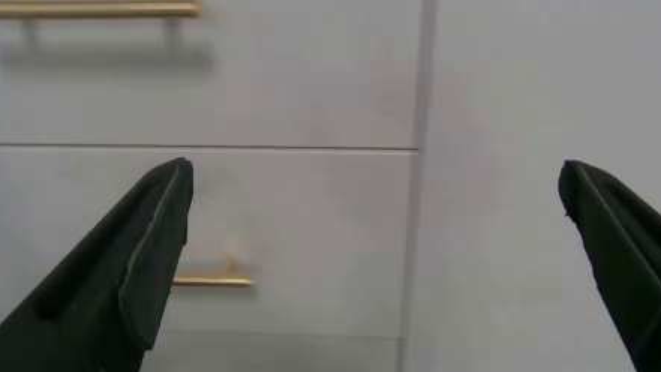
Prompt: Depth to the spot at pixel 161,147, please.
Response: Looking through the camera, the spot at pixel 161,147 is about 356 millimeters away.

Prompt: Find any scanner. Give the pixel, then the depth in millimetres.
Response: I'd need a view that shows the scanner, and this one doesn't.

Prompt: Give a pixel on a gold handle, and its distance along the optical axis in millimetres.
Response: 72,8, 269 millimeters

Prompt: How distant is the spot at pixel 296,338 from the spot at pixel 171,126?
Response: Measured point to point, the spot at pixel 171,126 and the spot at pixel 296,338 are 257 millimeters apart.

